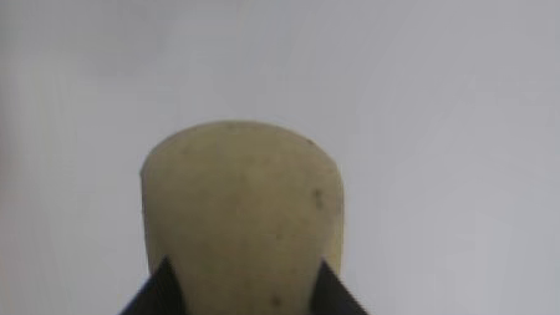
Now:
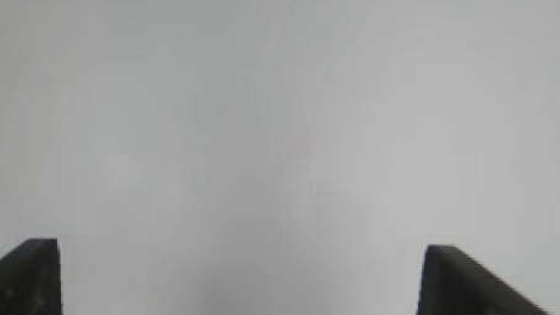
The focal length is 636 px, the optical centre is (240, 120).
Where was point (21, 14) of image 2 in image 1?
[71, 248]
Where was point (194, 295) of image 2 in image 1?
out of view
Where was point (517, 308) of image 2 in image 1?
on the gripper
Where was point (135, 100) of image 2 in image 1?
out of view
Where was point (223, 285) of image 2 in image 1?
out of view
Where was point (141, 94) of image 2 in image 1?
out of view
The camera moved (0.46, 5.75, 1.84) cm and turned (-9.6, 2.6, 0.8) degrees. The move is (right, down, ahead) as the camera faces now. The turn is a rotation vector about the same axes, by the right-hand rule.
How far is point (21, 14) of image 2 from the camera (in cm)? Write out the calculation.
Match in image 1: (71, 248)
Lens distortion: small
Without the rotation = (71, 248) rotated by (9.6, -2.6, -0.8) degrees = (44, 143)
Shift in y = 143 − 14 = 129 px
Pixels from centre = 143 − 120 = 23 px
Depth = (focal length × move down − pixels from centre × move ahead) ÷ shift = (636 × 5.75 − 23 × 1.84) ÷ 129 = (3657 − 42.32) ÷ 129 = 3614.68 ÷ 129 = 28.0 cm
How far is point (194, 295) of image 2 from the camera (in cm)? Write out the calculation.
Match in image 1: out of view, so can't triangulate
Estimated depth ≈ 31.9 cm
